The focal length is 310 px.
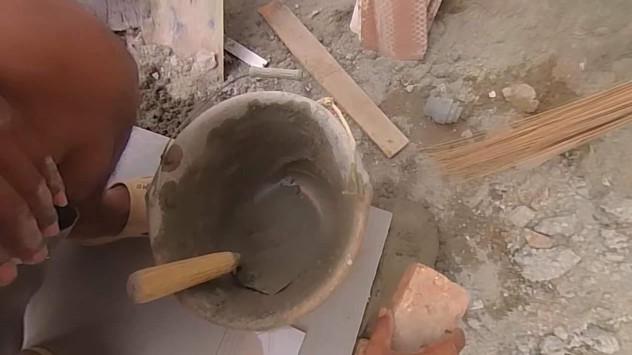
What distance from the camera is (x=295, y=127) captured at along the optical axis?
465 millimetres

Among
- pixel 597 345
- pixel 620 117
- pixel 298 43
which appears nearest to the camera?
pixel 620 117

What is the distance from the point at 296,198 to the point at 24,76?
41.3 centimetres

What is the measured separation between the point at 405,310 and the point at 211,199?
31.8 cm

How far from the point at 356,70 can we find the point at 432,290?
53.5cm

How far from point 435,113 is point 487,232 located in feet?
0.866

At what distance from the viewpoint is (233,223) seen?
1.795 ft

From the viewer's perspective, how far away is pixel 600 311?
52.9 centimetres

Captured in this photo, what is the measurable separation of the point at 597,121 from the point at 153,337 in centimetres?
76.7

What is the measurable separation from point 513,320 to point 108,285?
723 mm

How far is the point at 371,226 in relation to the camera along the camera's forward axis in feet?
1.780

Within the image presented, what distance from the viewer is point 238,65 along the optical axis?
751 mm

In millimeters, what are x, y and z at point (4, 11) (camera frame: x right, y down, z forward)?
(-199, -106, 199)

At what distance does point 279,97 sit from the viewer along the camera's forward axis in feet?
1.394

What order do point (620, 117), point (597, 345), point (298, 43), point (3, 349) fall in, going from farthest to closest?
point (298, 43) > point (597, 345) > point (620, 117) > point (3, 349)

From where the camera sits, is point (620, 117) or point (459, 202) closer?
point (620, 117)

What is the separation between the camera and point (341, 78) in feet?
2.354

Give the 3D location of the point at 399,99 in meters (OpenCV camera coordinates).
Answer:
(0.193, -0.180, 0.726)

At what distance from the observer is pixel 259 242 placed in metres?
0.541

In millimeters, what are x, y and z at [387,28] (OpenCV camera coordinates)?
(159, -331, 692)

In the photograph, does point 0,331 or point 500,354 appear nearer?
point 0,331

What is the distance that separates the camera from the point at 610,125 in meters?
0.446
